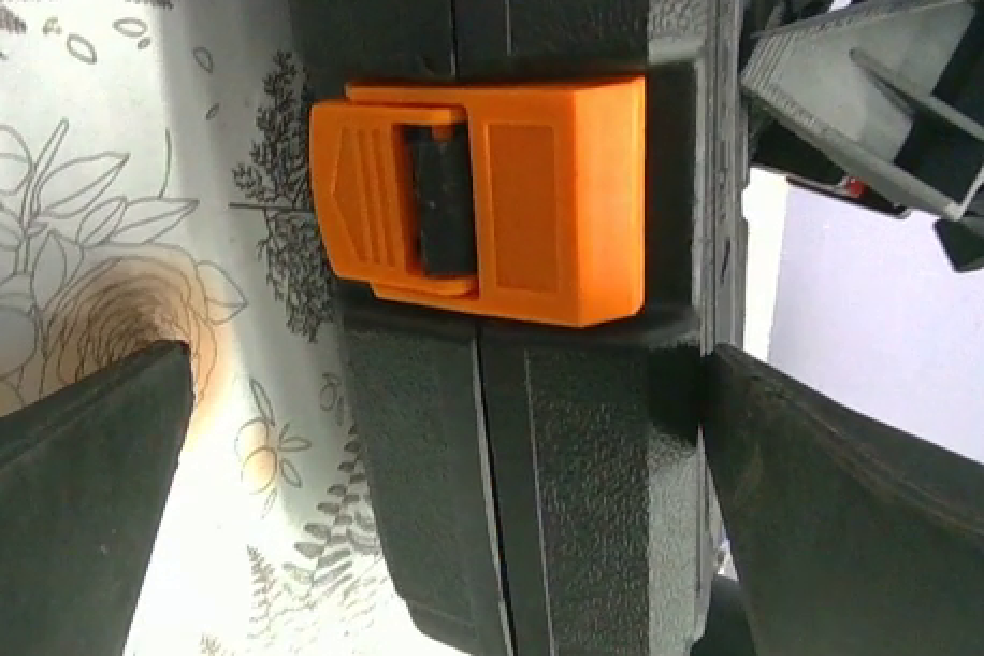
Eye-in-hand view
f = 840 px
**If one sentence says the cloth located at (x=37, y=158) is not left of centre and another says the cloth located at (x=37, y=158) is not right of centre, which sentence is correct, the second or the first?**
the second

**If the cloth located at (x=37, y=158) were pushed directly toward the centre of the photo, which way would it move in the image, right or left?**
right

